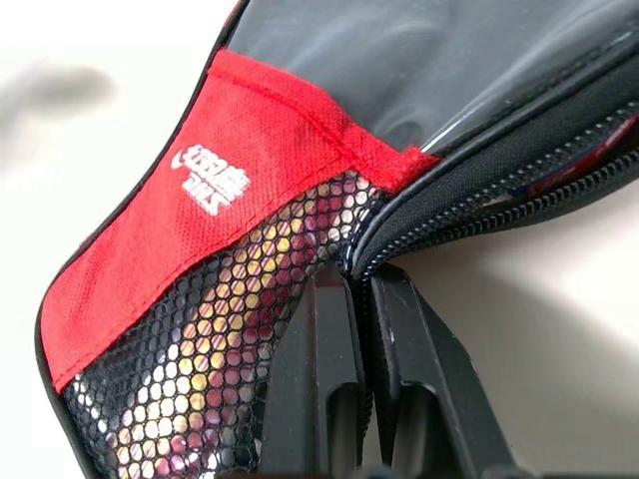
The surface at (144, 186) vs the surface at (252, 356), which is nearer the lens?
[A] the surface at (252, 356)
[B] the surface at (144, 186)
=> [A]
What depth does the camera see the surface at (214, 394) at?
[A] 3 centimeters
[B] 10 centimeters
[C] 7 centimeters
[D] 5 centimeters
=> [B]
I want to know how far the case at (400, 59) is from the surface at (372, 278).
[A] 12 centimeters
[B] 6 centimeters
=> [B]
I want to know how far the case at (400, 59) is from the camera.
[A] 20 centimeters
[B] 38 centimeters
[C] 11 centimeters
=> [C]
